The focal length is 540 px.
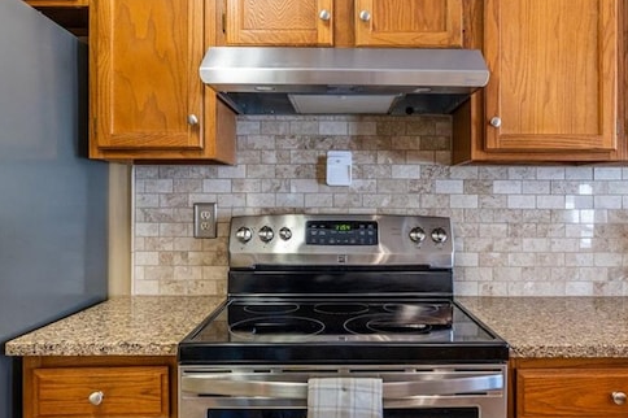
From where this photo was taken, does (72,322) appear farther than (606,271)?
No

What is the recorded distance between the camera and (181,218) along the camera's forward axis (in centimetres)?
192

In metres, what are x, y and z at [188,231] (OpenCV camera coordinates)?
(-0.44, 0.08, 1.91)

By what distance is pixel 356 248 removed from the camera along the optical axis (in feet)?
5.86

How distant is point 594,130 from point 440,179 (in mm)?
518

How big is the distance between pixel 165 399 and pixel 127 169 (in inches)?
36.5

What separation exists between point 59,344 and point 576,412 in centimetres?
123

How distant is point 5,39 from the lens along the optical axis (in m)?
1.33

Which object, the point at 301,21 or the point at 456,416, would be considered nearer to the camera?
the point at 456,416

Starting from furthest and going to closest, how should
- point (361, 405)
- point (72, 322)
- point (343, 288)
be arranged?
point (343, 288) → point (72, 322) → point (361, 405)

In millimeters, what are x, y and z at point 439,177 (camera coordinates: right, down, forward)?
(439, -111, 1866)

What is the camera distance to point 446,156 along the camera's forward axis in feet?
6.12

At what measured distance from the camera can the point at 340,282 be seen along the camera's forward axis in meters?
1.78

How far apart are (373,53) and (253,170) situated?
24.6 inches

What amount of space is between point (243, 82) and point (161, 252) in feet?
2.48

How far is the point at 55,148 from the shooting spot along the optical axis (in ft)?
5.04

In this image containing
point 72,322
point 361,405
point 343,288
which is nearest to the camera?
point 361,405

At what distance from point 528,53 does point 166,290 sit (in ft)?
4.60

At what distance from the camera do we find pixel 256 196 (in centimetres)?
190

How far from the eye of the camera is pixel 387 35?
1.55 m

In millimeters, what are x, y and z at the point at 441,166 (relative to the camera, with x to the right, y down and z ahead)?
(448, -147, 1864)

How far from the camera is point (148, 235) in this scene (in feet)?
6.30

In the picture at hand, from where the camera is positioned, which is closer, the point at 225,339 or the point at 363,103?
the point at 225,339
